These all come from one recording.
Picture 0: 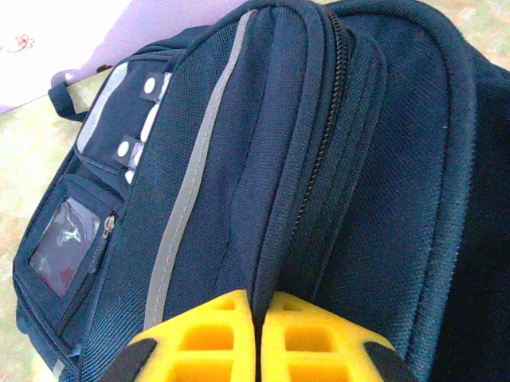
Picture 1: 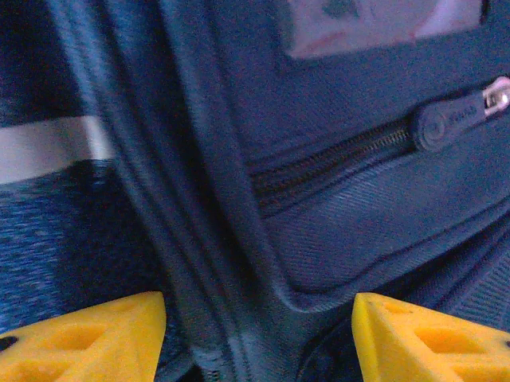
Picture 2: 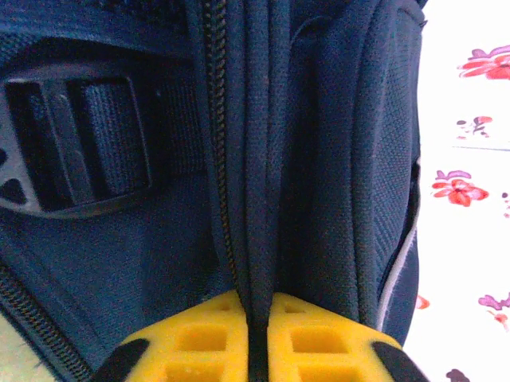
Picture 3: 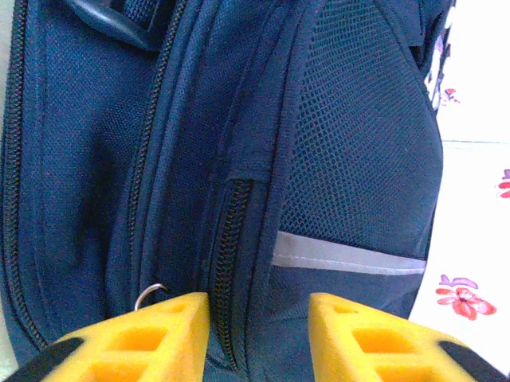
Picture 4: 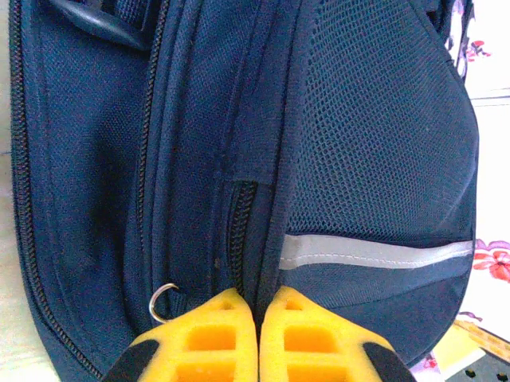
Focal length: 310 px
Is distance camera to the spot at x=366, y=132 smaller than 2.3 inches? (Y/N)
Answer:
N
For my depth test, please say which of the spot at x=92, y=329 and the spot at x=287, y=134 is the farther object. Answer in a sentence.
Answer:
The farther one is the spot at x=92, y=329.
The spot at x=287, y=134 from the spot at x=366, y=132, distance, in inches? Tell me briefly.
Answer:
Close to 1.7 inches.
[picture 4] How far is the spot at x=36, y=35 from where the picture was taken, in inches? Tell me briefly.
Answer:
Close to 4.5 inches.
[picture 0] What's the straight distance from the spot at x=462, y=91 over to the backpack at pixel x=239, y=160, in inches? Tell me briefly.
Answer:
About 2.8 inches.
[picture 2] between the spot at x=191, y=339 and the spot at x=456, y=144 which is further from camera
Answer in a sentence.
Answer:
The farther one is the spot at x=456, y=144.
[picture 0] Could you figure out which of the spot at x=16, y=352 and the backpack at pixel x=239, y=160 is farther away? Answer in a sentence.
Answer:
The spot at x=16, y=352 lies farther out.
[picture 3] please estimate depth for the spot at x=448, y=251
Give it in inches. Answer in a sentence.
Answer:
It's about 28.2 inches away.
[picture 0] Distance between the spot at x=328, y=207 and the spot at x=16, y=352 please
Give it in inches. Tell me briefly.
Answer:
About 16.3 inches apart.
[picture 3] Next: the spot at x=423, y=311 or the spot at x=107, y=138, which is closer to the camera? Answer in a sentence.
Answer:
The closer one is the spot at x=107, y=138.
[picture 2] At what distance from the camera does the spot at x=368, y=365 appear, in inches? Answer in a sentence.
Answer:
It's 2.3 inches away.
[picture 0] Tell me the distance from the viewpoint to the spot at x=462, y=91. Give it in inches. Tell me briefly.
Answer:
Looks like 3.4 inches.
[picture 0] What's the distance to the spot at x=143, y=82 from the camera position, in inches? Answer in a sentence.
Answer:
It's roughly 13.6 inches from the lens.
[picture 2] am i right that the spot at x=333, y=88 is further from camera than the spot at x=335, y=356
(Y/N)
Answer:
Y
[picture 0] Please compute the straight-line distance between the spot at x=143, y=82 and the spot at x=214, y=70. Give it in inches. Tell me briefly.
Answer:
roughly 9.8 inches
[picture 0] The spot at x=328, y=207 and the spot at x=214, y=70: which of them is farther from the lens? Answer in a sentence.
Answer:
The spot at x=214, y=70 is further away.
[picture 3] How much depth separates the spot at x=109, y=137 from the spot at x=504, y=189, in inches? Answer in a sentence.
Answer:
That's about 22.2 inches.
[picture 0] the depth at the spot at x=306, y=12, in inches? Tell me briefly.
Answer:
Roughly 4.0 inches.
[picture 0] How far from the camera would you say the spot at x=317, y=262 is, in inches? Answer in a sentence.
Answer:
The depth is 3.8 inches.
